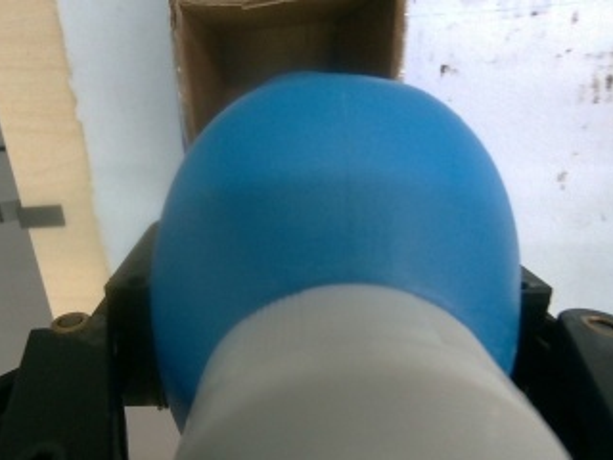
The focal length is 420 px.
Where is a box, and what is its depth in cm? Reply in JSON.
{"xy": [246, 41], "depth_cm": 32.4}
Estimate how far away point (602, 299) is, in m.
0.392
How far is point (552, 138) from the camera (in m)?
0.345
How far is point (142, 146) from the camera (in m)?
0.364
